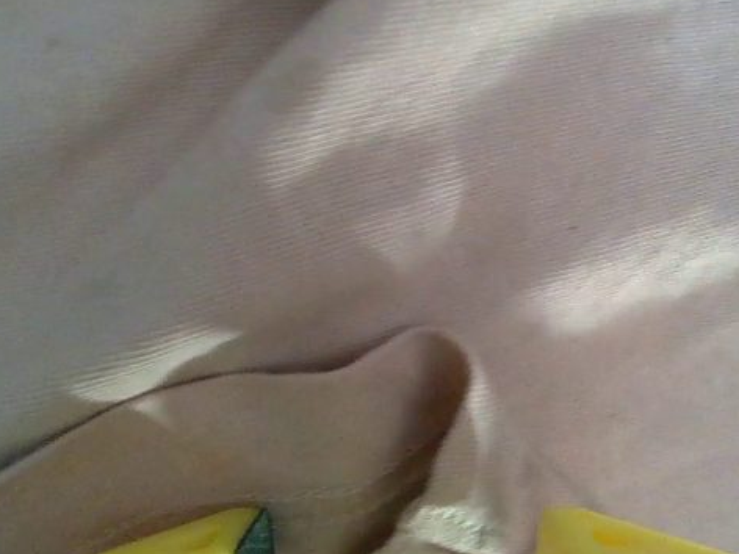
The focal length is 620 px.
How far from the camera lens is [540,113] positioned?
0.334ft

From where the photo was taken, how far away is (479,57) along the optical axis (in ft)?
0.325

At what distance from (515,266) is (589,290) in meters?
0.015

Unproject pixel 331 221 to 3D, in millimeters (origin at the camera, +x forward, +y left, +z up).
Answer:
(96, 6, 8)

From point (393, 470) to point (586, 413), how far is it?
0.037 meters

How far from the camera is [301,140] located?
94 millimetres

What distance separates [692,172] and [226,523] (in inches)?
3.84

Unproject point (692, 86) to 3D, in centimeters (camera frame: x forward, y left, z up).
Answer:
(10.8, -5.7, 3.4)

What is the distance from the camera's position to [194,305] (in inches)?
3.63

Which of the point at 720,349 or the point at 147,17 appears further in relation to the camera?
the point at 720,349

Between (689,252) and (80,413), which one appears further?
(689,252)

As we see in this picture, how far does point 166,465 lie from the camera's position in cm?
9.3

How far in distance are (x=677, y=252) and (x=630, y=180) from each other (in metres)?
0.016

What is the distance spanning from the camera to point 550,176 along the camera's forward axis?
4.06 inches

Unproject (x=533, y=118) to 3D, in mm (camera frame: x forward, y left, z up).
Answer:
(102, -27, 26)

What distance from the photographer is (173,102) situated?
90 mm

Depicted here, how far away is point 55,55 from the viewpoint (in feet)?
0.283

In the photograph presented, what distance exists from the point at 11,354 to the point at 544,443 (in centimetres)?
8.5

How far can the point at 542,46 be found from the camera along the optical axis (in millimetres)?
101
